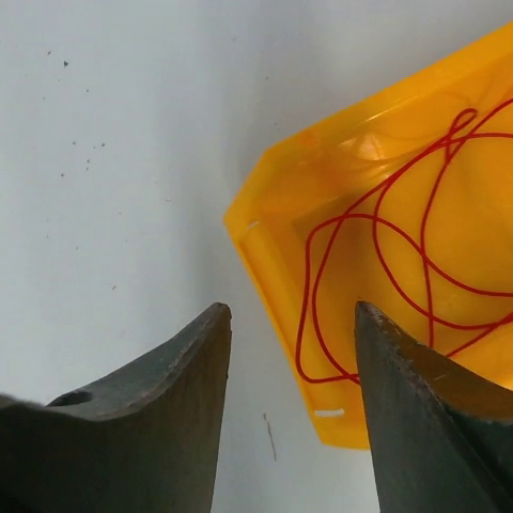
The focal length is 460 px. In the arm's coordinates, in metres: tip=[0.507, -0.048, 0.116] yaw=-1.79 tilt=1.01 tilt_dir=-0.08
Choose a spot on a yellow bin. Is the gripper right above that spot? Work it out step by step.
Yellow bin: at (273, 249)
Where the gripper would land: (328, 310)
Error right in the picture ≈ -0.022 m
Error up in the picture ≈ 0.028 m
Picture right, in the arm's axes = (cos(yaw), sin(yaw)) = (cos(-1.79), sin(-1.79)) = (-0.217, -0.976)
Picture up, in the arm's axes = (-sin(yaw), cos(yaw)) = (0.976, -0.217)
Move = error right · picture right + error up · picture up = -0.022 · (-0.217, -0.976) + 0.028 · (0.976, -0.217) = (0.032, 0.015) m
New position = tip + move = (0.507, -0.048) + (0.032, 0.015) = (0.539, -0.033) m
Distance to move = √(0.032² + 0.015²) = 0.035 m
Lined up (within 0.02 m)? 0.035 ≥ 0.02, so no
